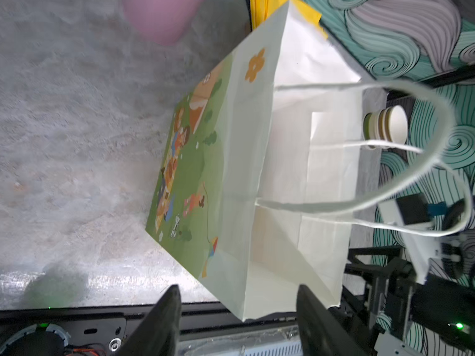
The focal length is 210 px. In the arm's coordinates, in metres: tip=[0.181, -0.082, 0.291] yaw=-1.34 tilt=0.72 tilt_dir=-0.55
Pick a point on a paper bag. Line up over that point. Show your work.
Paper bag: pixel (203, 226)
Where the gripper would land: (141, 212)
Offset right in the image ≈ 0.022 m
Offset up in the image ≈ 0.010 m, after correcting for the viewing angle (in raw pixels, the point is below the landing spot)
Image right, in the arm's axes = (cos(yaw), sin(yaw)) = (cos(-1.34), sin(-1.34)) = (0.229, -0.973)
Image up, in the arm's axes = (-sin(yaw), cos(yaw)) = (0.973, 0.229)
Move = offset right * image right + offset up * image up = 0.022 * (0.229, -0.973) + 0.010 * (0.973, 0.229) = (0.015, -0.019) m
New position = tip + move = (0.181, -0.082) + (0.015, -0.019) = (0.196, -0.101) m
Length of the move = sqrt(0.015^2 + (-0.019)^2) = 0.024 m
Already lined up (within 0.02 m)? 0.024 >= 0.02, so no
